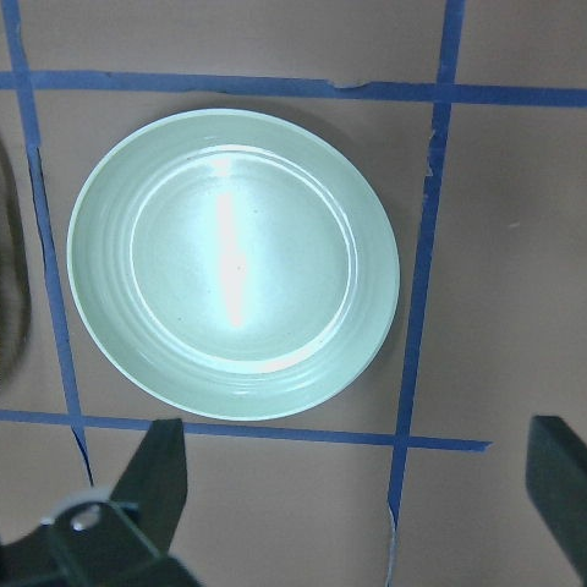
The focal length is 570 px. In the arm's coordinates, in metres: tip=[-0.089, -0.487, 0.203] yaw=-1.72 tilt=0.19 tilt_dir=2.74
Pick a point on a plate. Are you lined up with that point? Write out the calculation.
Plate: pixel (235, 265)
Spot straight below the gripper: (355, 234)
Gap right in the image ~ -0.075 m
Gap up in the image ~ -0.022 m
Image right, in the arm's axes = (cos(yaw), sin(yaw)) = (cos(-1.72), sin(-1.72)) = (-0.149, -0.989)
Image up, in the arm's axes = (-sin(yaw), cos(yaw)) = (0.989, -0.149)
Move = gap right * image right + gap up * image up = -0.075 * (-0.149, -0.989) + (-0.022) * (0.989, -0.149) = (-0.011, 0.077) m
Goal = tip + move = (-0.089, -0.487) + (-0.011, 0.077) = (-0.100, -0.410) m
Length of the move = sqrt((-0.011)**2 + 0.077**2) = 0.078 m
Lined up (within 0.02 m)? 0.078 >= 0.02, so no
